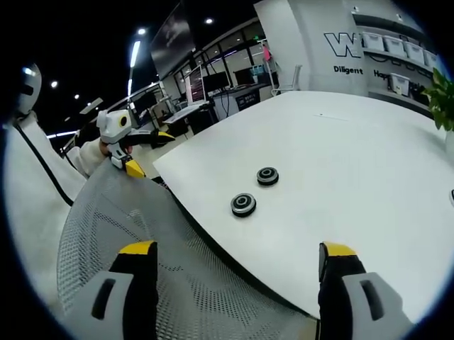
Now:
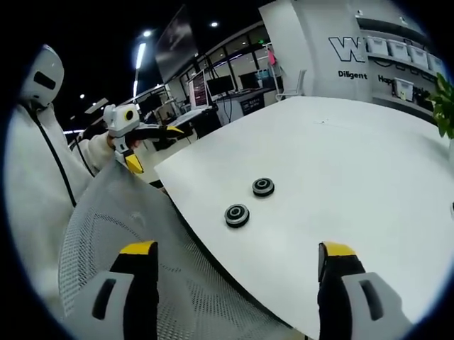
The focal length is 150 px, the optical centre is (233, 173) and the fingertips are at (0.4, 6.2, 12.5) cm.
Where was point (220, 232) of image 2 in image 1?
[227, 222]
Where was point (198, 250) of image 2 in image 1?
[203, 244]
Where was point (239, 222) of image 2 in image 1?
[246, 211]
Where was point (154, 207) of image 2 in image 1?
[154, 205]
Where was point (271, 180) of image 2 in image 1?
[275, 169]
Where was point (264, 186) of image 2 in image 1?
[269, 175]
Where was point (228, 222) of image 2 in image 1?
[234, 211]
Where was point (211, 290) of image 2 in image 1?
[215, 286]
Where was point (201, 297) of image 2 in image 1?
[204, 294]
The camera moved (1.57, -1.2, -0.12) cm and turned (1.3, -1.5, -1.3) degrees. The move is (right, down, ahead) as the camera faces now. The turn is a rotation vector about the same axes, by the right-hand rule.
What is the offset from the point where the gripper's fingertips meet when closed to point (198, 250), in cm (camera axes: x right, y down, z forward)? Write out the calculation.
Same point in image 1: (203, 244)
Lens distortion: too large to triangulate
Depth ~ 25.8 cm
Right of the camera ~ -6.8 cm
Down from the camera ~ 14.8 cm
From the fingertips = (right, down, depth) - fingertips = (-6.8, 14.8, 25.8) - (0.4, 6.2, 12.5) = (-7.2, 8.6, 13.3) cm
Between the fingers? no
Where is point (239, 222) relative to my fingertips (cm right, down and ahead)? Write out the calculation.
Same point in image 1: (246, 211)
Lens distortion: small
With the camera's turn undone = (246, 211) rotated by (-1.3, 1.5, 1.3) degrees = (249, 215)
Disparity in x = 249 - 239 = 10 px
Pixels from centre = 249 - 233 = 16 px
Depth = (focal length * move right - pixels from centre * move ahead) / disparity = (150 * 1.57 - 16 * (-0.12)) / 10 = (235.5 - (-1.92)) / 10 = 237.42 / 10 = 23.7 cm
Right of the camera ~ 1.0 cm
Down from the camera ~ 8.0 cm
From the fingertips = (right, down, depth) - fingertips = (1.0, 8.0, 23.7) - (0.4, 6.2, 12.5) = (0.6, 1.8, 11.2) cm
Between the fingers? no
